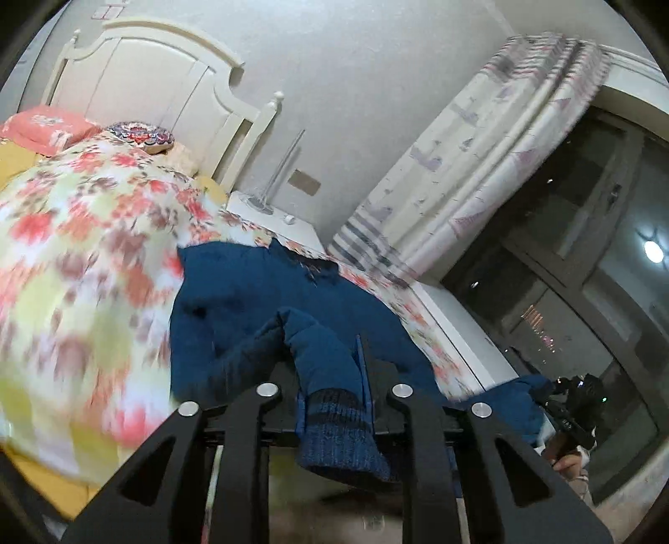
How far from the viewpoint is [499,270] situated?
1.18m

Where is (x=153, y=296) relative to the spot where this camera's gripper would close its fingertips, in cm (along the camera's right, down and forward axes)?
(-24.3, -0.9, 15.1)

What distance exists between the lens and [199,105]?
0.93 metres

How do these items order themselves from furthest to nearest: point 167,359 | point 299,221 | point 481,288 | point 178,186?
point 299,221 > point 481,288 > point 178,186 > point 167,359

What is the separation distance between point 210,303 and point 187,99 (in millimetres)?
1205

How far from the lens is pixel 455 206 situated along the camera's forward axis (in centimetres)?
89.3

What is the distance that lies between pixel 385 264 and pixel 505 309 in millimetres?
668

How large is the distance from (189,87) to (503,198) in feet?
4.98

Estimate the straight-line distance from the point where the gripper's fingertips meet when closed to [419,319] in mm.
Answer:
814

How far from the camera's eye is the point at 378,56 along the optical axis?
1020mm

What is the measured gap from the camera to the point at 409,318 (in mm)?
841

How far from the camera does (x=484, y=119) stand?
3.223ft

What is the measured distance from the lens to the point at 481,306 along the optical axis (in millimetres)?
1210

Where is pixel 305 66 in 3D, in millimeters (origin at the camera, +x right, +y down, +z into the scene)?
(-156, -1077, 992)

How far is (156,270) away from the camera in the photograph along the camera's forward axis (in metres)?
0.31

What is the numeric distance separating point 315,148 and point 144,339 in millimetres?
1315

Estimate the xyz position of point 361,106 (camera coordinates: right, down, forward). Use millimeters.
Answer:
(136, -937, 1200)

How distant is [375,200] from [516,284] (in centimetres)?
85.7

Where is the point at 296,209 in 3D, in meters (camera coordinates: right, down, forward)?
(-0.234, -0.393, 1.466)

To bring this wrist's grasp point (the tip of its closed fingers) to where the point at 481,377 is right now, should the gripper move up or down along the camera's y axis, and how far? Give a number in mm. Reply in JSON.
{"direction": "down", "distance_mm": 277}

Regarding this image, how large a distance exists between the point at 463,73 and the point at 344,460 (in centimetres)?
188.5

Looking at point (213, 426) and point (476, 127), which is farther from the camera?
point (476, 127)

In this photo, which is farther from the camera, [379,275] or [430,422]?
[379,275]

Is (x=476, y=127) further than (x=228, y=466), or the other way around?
(x=476, y=127)

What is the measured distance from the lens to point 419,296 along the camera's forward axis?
1.00m

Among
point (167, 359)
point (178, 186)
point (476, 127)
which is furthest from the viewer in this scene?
point (476, 127)

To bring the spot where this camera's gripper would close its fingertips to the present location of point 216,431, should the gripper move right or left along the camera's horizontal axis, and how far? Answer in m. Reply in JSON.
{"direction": "left", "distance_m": 0.035}
